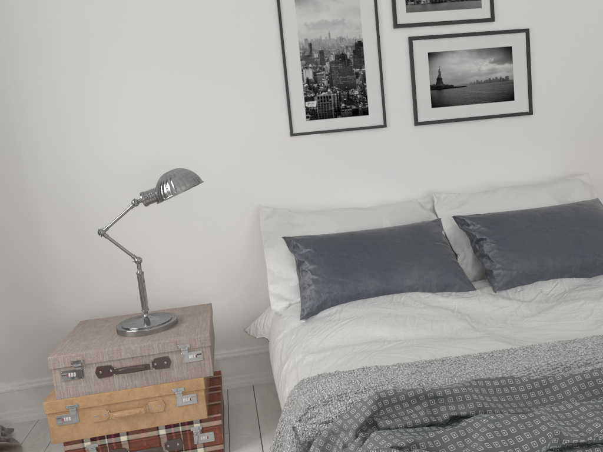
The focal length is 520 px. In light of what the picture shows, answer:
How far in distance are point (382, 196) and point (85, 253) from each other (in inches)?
65.0

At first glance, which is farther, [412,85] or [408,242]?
[412,85]

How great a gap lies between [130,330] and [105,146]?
3.33ft

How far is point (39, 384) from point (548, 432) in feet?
8.43

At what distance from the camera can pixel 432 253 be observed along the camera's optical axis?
241cm

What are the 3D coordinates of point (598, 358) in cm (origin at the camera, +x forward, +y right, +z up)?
(152, 87, -39)

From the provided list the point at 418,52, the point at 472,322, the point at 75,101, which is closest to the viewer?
the point at 472,322

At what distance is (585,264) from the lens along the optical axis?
2.44 metres

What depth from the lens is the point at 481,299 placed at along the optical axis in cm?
224

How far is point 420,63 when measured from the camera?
2.91m

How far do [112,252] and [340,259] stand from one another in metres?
1.25

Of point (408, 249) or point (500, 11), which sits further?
point (500, 11)

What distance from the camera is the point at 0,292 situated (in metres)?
2.72

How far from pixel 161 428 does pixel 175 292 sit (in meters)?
0.82

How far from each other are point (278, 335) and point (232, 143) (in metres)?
1.10

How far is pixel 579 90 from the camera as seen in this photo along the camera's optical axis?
3086mm

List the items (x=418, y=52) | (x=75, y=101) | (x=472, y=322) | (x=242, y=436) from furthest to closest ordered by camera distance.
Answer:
(x=418, y=52), (x=75, y=101), (x=242, y=436), (x=472, y=322)

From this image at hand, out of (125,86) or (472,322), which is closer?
(472,322)

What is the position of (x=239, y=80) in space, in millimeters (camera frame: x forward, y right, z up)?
(2783, -328, 777)

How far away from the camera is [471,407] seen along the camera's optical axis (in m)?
1.30

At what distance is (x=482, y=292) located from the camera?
7.64 ft

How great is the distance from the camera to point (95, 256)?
277 cm

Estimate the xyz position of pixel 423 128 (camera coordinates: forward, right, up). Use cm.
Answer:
(297, 69, 56)
